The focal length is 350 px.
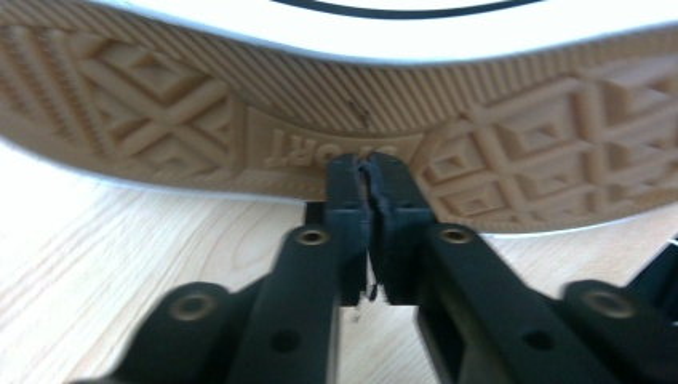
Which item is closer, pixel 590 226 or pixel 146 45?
pixel 146 45

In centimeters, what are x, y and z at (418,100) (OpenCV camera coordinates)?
(2.4, -2.8, 10.4)

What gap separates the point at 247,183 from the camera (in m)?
0.126

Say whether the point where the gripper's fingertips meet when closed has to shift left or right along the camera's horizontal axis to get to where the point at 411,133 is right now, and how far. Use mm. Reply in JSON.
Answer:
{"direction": "right", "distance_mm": 19}

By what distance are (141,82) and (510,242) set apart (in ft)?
0.499

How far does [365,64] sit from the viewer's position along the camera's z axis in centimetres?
9.6

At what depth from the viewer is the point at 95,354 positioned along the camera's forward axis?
143 mm

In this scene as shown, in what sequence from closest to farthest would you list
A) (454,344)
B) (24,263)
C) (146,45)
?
(454,344)
(146,45)
(24,263)

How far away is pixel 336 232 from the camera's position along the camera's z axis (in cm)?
8.0

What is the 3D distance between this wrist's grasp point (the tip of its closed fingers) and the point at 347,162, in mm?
6

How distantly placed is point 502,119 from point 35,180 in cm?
17.4

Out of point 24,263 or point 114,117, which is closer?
point 114,117

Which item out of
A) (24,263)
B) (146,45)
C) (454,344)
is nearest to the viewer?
(454,344)

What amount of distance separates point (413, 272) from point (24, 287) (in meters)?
0.155

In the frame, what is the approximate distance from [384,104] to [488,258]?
0.182 feet

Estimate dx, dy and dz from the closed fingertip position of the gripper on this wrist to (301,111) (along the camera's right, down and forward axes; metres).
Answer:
(-0.016, -0.020, -0.002)

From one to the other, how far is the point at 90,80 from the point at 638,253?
226 millimetres

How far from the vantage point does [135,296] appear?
0.143 metres

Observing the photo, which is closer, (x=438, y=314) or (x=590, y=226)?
(x=438, y=314)

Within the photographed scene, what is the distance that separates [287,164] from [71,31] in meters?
0.069

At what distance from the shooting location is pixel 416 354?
154 millimetres

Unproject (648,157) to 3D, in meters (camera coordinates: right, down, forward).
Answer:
(0.108, -0.012, 0.120)

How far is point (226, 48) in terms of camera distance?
9.3 centimetres

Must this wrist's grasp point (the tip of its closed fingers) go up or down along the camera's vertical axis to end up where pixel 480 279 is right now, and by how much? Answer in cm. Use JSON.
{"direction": "down", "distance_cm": 2.1}

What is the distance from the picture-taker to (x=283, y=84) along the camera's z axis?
99mm

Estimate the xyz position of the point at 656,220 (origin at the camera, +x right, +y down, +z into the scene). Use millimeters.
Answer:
(145, 13, 158)

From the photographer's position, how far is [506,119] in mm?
110
